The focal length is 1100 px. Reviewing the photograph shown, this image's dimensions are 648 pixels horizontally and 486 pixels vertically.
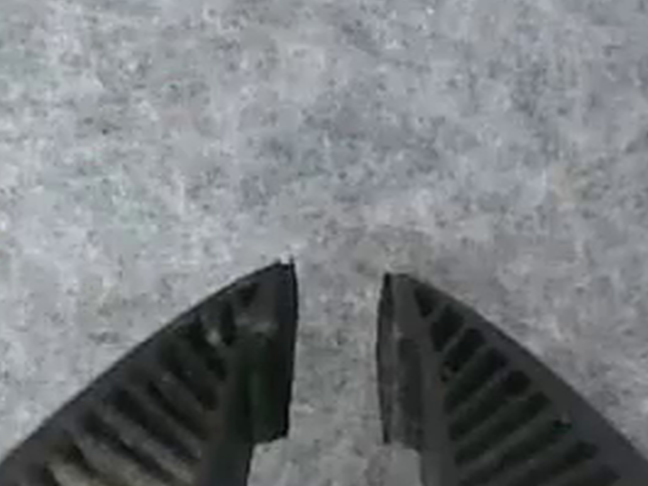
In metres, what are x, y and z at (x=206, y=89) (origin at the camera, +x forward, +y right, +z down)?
(0.139, -0.015, -0.019)

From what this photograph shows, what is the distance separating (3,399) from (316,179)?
46 mm

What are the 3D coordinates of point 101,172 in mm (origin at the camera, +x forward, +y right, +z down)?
(139, -27, -9)

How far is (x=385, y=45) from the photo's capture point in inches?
5.48

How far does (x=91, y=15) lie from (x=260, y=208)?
3.2 centimetres

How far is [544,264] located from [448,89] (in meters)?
0.026

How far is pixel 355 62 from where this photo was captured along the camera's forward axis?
0.139 metres

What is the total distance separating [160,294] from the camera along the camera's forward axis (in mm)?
140

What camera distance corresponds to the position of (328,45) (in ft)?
0.457

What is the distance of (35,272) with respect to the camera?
0.140m

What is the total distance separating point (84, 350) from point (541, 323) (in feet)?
0.186

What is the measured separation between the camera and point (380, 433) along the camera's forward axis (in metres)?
0.140

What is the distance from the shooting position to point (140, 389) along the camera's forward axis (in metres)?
0.109

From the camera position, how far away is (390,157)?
0.139 metres

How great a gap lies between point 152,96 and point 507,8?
4.7cm

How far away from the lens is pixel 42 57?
5.48 inches

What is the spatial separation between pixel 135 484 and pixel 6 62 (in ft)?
0.211

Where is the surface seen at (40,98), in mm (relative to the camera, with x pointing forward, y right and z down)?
(139, -35, -18)
